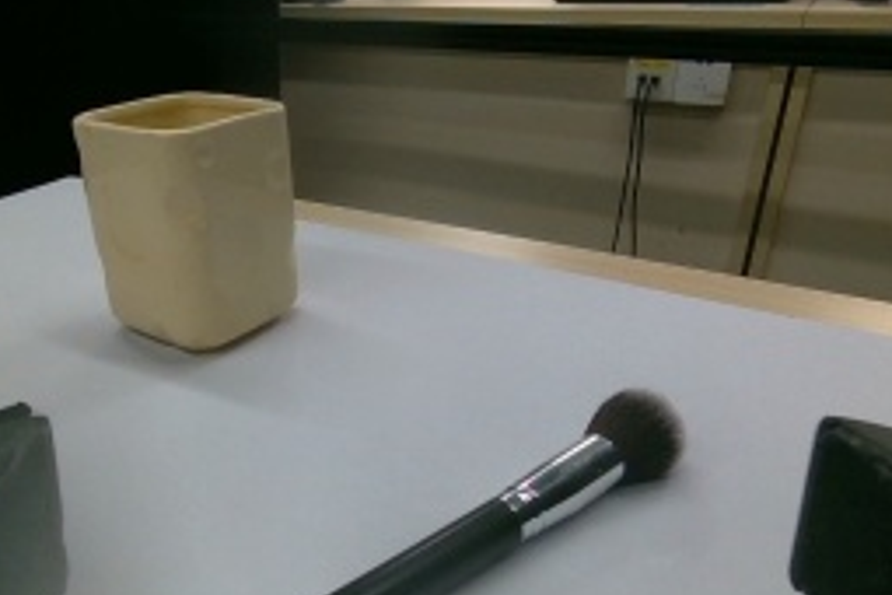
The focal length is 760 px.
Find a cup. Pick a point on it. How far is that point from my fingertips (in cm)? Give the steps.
Where the fingertips would meet: pixel (419, 435), depth: about 11.2 cm
Cup: pixel (187, 173), depth: about 32.8 cm
Forward = object depth - fingertip depth = 32.8 - 11.2 = 21.6 cm
Right of the fingertips: about -8.3 cm
Down from the fingertips: about -10.0 cm
Distance = sqrt(forward^2 + right^2 + down^2) = sqrt(21.6^2 + (-8.3)^2 + (-10.0)^2) = 25.2 cm
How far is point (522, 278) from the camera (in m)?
0.449
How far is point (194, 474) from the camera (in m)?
0.292
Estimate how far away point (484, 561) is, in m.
0.236
